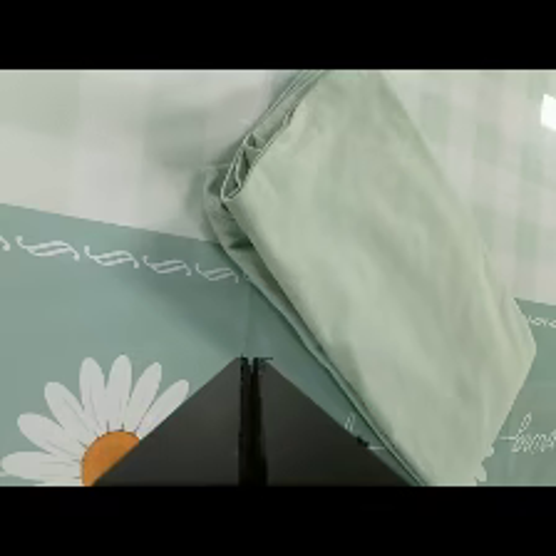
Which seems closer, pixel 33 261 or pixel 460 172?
pixel 33 261

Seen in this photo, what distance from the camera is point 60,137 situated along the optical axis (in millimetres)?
305

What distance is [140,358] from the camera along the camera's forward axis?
333 millimetres

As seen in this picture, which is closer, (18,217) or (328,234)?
(18,217)

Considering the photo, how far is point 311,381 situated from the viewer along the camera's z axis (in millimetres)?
410

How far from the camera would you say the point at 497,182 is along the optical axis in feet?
1.751

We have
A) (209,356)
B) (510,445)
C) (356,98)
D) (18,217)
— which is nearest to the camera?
(18,217)

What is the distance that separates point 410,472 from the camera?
47.8 cm

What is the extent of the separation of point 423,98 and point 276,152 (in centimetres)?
15.8

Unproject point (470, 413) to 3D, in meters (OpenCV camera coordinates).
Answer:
(0.183, 0.109, 0.518)

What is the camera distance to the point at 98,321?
31.8 cm

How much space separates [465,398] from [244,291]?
0.823 ft

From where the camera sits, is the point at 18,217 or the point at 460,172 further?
the point at 460,172

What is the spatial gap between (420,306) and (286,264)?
14.2 cm

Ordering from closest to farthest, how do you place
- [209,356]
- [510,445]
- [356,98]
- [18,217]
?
[18,217] < [209,356] < [356,98] < [510,445]

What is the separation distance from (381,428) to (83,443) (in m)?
0.232

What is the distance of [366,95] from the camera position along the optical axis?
0.433 m

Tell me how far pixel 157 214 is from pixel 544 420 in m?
0.460

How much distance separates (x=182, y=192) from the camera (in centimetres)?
34.8

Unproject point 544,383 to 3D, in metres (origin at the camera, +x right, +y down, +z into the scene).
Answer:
(0.284, 0.095, 0.593)

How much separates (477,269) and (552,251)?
126 millimetres

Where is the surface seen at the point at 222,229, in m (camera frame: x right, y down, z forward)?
(-0.023, -0.036, 0.365)

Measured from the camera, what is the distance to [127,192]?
32.8 centimetres
